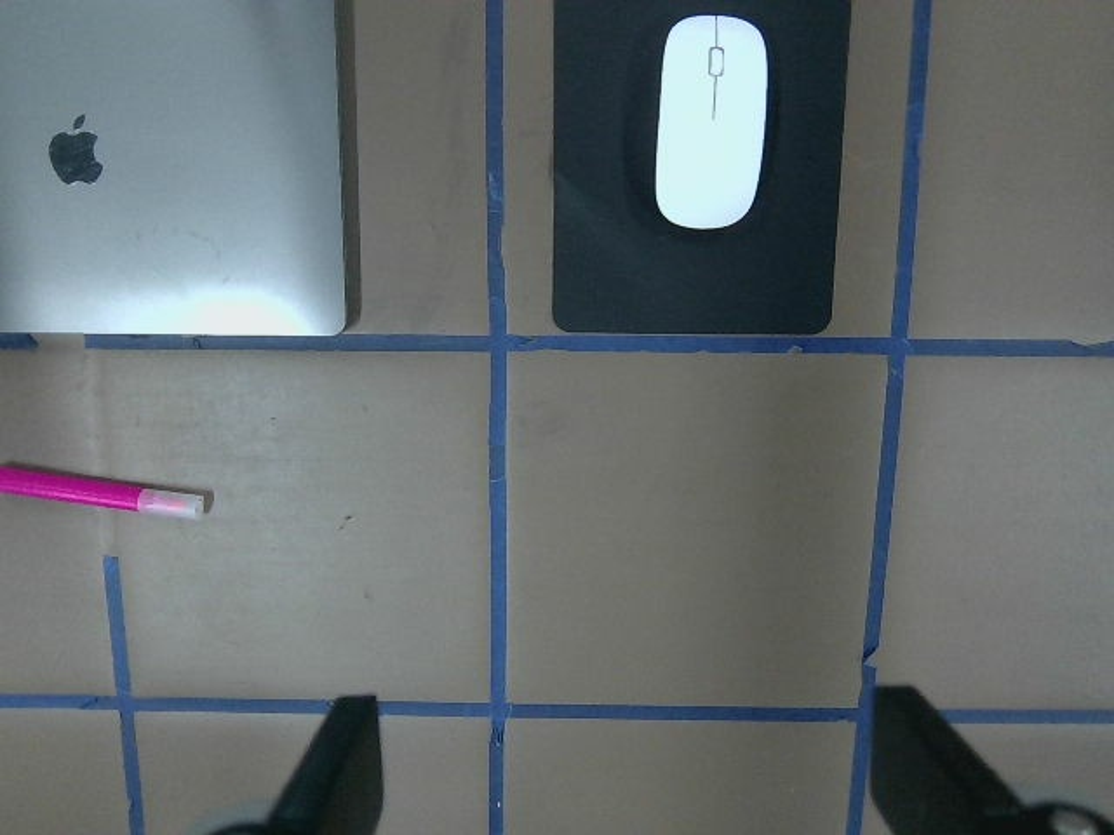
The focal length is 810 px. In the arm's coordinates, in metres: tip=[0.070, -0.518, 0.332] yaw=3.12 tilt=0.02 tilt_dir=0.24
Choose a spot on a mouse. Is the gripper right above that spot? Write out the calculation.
Mouse: pixel (714, 60)
Going straight down, the gripper lands at: (591, 447)
Error right in the picture ≈ 0.070 m
Error up in the picture ≈ 0.216 m
Picture right, in the arm's axes = (cos(yaw), sin(yaw)) = (cos(3.12), sin(3.12)) = (-1.000, 0.022)
Picture up, in the arm's axes = (-sin(yaw), cos(yaw)) = (-0.022, -1.000)
Move = error right × picture right + error up × picture up = 0.070 × (-1.000, 0.022) + 0.216 × (-0.022, -1.000) = (-0.075, -0.214) m
New position = tip + move = (0.070, -0.518) + (-0.075, -0.214) = (-0.005, -0.732) m
Length of the move = √((-0.075)² + (-0.214)²) = 0.227 m
Lined up (within 0.02 m)? 0.227 ≥ 0.02, so no
